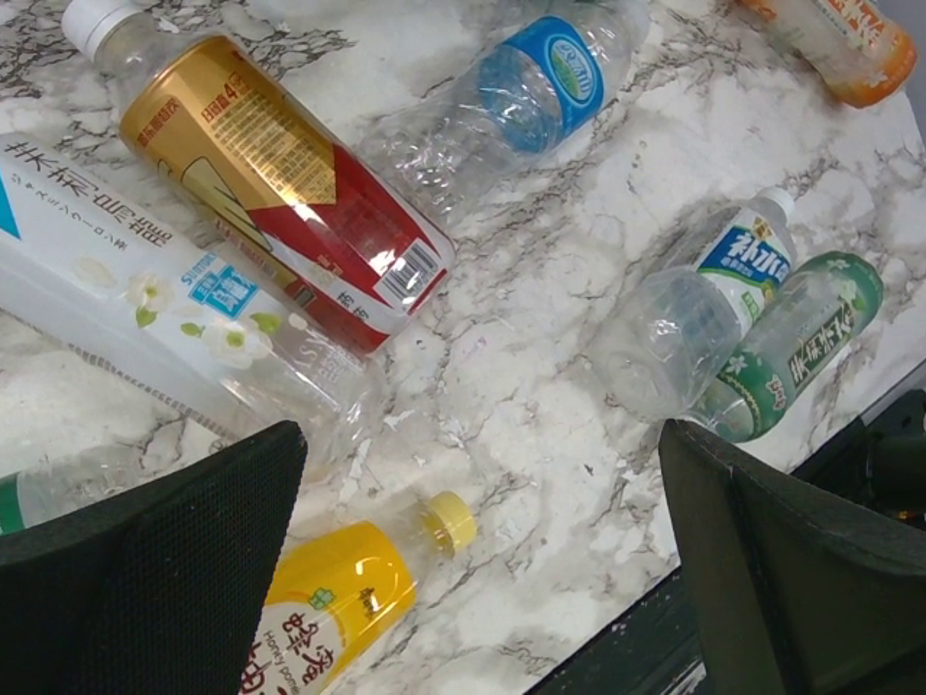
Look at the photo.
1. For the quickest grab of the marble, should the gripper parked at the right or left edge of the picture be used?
right
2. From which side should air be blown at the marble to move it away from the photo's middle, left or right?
left
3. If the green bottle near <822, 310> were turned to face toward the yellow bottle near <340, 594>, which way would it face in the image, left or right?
left
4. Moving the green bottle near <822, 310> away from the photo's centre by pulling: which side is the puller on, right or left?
right
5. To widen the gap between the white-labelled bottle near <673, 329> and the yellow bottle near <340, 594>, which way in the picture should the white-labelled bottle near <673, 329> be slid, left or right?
right
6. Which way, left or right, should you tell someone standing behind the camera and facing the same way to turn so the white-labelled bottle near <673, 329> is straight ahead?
right
